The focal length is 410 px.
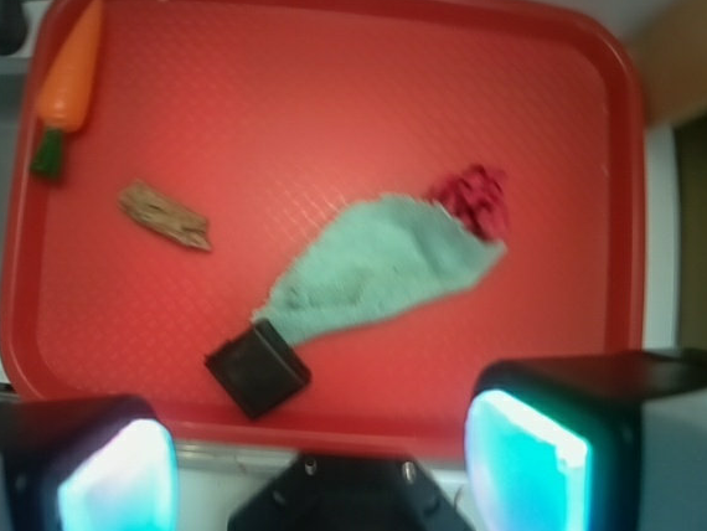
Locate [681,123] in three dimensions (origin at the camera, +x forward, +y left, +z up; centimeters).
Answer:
(29.7, -24.4, 10.6)

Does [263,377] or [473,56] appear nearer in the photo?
[263,377]

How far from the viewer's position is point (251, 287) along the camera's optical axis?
0.25 metres

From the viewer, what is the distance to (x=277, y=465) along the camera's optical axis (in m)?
0.25

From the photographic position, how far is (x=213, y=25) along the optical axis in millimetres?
261

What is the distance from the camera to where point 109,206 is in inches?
9.64

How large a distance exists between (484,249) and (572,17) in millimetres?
181

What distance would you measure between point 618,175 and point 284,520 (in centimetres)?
30.9

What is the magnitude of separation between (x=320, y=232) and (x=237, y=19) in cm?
15.3

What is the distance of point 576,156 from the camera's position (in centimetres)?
28.4

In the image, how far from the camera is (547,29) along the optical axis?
28.4 cm

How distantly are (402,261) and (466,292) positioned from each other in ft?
0.16

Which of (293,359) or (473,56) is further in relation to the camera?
(473,56)

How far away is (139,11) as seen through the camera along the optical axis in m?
0.26

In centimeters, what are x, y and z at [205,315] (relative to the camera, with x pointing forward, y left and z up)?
(24.7, 9.1, -3.1)

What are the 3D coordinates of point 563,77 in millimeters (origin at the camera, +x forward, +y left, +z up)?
(288, -148, 132)

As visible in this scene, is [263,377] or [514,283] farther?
[514,283]

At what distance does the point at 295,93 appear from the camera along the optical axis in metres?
0.26

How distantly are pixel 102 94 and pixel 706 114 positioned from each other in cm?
41.1

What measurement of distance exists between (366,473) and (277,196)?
0.18m

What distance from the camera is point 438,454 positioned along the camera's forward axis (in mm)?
252
